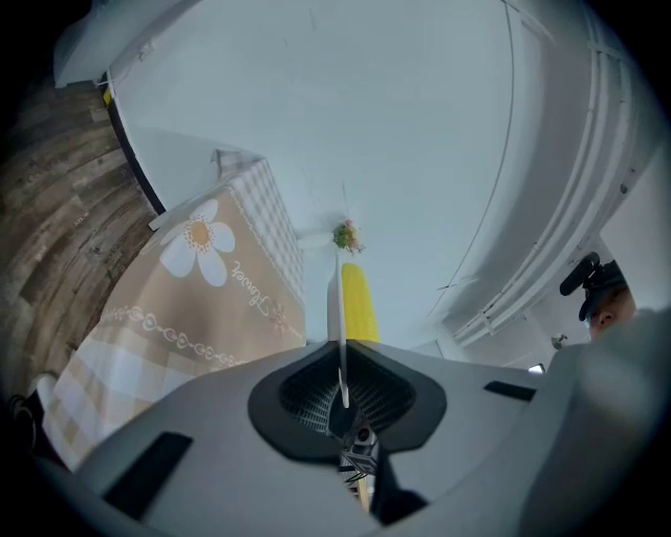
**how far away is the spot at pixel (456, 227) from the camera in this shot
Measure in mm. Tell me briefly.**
In this image, the depth of the spot at pixel (456, 227) is roughly 986 mm.

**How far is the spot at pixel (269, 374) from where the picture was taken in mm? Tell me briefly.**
The z-distance from the camera to the spot at pixel (269, 374) is 64 mm.

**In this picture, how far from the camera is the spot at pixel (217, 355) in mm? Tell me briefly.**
Along the camera's viewing axis, the spot at pixel (217, 355) is 191 mm out.

